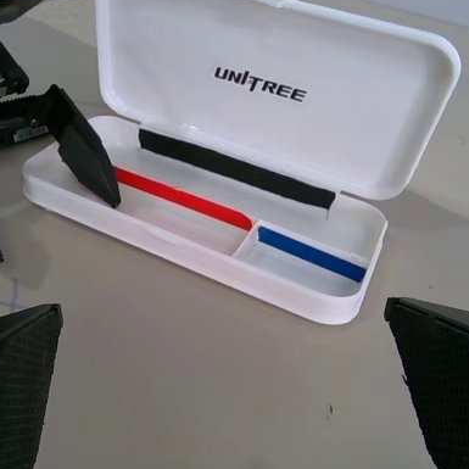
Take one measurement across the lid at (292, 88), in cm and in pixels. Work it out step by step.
Real size ≈ 20.4 cm
Endpoints: (97, 41), (435, 124)
Size in the image = √((435 − 97)² + (124 − 41)²) = 348 px
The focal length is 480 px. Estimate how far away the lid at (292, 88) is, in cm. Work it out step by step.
Depth = focal length × real size / size in the image = 480 × 20.4 / 348 = 28.1 cm
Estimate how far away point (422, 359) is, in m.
0.088
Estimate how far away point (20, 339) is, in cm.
8.0
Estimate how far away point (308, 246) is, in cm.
26.0
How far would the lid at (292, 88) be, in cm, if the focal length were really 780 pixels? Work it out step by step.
Depth = focal length × real size / size in the image = 780 × 20.4 / 348 = 45.7 cm
